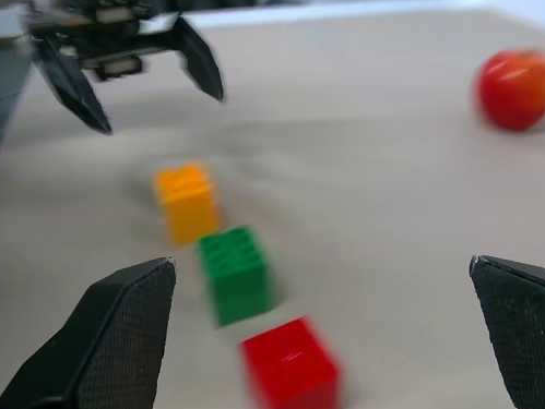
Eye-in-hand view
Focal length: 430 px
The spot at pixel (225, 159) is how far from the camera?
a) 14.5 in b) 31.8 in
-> a) 14.5 in
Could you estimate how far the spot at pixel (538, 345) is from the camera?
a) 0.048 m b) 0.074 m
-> b) 0.074 m
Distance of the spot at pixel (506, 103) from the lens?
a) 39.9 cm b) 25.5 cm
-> a) 39.9 cm
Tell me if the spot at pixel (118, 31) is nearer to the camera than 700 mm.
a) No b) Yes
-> b) Yes
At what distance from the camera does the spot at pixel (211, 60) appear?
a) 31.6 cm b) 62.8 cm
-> a) 31.6 cm
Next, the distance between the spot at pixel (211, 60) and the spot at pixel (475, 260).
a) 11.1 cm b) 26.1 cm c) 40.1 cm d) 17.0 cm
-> b) 26.1 cm
